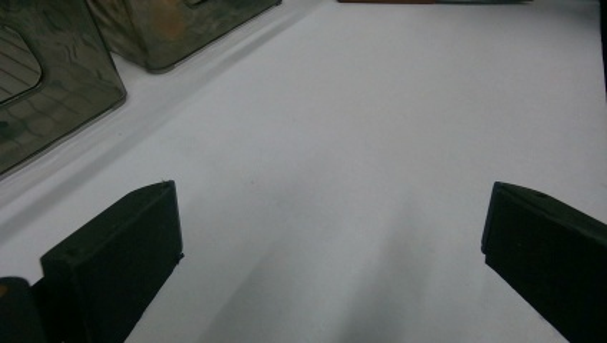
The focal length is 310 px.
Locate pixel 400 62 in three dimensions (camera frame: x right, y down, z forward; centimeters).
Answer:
(7.4, -8.4, 23.6)

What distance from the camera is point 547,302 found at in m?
0.07

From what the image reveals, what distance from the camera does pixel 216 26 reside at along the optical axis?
0.22 m

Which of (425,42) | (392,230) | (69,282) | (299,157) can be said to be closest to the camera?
(69,282)

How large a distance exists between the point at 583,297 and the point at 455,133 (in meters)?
0.14

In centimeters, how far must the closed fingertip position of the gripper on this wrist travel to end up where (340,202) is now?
4.1

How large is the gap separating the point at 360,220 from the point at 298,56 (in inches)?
5.52

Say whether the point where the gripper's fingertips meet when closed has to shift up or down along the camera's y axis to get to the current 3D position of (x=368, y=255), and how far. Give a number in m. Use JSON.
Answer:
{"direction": "down", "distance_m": 0.029}

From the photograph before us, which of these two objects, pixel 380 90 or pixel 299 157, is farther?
pixel 380 90

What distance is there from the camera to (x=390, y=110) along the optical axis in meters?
0.20

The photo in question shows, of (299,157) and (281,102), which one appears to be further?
(281,102)

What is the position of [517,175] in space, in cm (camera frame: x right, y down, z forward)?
(12.0, 0.2, 17.3)

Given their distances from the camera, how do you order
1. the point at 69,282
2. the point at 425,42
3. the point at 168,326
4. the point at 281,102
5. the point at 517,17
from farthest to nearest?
the point at 517,17
the point at 425,42
the point at 281,102
the point at 168,326
the point at 69,282

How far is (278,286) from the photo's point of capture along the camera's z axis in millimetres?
126

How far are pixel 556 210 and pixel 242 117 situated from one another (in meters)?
0.15

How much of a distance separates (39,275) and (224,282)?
64mm

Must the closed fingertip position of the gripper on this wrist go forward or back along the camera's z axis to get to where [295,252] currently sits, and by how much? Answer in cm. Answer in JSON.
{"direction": "forward", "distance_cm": 2.1}

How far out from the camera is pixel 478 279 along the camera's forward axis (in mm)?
134

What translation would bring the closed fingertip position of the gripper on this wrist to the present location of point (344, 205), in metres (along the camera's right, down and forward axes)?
(0.010, 0.009, 0.039)

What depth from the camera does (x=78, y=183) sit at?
0.15 metres

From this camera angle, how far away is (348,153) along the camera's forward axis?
0.17m

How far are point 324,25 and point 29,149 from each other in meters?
0.22

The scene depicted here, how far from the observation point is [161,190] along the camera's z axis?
78mm

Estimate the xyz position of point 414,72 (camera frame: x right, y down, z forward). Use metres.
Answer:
(0.082, -0.074, 0.229)

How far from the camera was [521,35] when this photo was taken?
0.912 feet

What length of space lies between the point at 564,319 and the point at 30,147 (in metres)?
0.21

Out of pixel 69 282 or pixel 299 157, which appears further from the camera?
pixel 299 157
